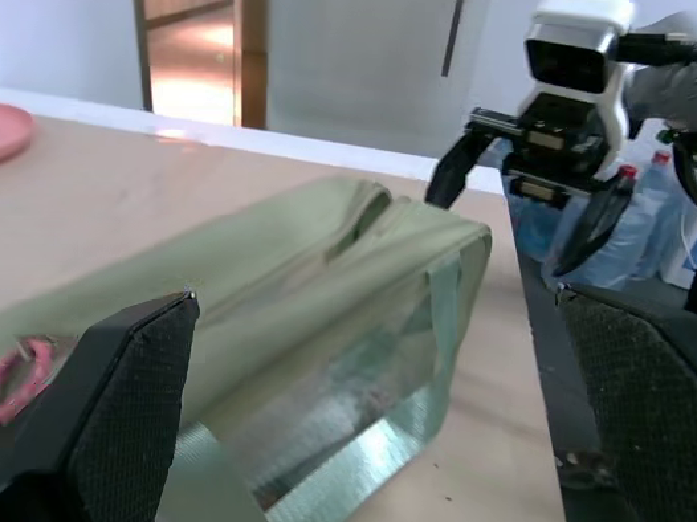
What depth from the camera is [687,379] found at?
0.07 meters

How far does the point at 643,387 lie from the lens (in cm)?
7.5

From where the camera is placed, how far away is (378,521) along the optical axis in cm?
25.7

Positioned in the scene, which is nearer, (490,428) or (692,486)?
(692,486)

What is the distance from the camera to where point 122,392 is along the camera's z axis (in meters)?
0.07

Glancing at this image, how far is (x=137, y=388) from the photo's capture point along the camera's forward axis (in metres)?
0.07

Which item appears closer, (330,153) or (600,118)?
(600,118)

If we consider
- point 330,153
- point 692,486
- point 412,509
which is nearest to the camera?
point 692,486

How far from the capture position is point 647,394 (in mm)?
75

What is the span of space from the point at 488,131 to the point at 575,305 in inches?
10.03

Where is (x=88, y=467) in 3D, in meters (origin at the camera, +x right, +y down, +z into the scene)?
(-0.030, 0.024, 0.058)

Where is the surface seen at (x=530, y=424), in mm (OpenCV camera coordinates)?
(117, 105, 333)

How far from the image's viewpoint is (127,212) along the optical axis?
510 millimetres

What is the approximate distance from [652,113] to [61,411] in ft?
1.19

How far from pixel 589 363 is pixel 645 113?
0.977ft

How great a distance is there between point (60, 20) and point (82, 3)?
5.3cm

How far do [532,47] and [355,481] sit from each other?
0.24 meters

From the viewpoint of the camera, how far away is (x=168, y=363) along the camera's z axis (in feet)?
0.28

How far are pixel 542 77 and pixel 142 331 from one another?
287 mm

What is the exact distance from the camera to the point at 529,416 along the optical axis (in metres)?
0.34

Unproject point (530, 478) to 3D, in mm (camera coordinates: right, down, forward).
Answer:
(105, 126, 296)

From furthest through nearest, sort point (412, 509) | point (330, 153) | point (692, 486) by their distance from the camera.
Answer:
point (330, 153), point (412, 509), point (692, 486)

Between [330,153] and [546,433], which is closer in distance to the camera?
[546,433]
